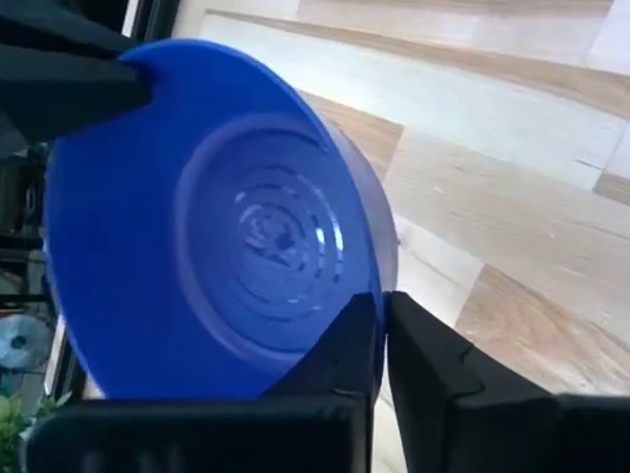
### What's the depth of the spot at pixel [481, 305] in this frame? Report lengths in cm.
19.5 cm.

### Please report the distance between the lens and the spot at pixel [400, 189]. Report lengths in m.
0.239 m.

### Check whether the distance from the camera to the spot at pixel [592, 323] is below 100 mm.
No.

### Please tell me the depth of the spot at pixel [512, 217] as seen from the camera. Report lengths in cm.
18.7 cm.

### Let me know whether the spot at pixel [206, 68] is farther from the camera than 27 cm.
No.

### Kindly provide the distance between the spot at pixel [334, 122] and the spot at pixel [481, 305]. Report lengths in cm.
15.8 cm.

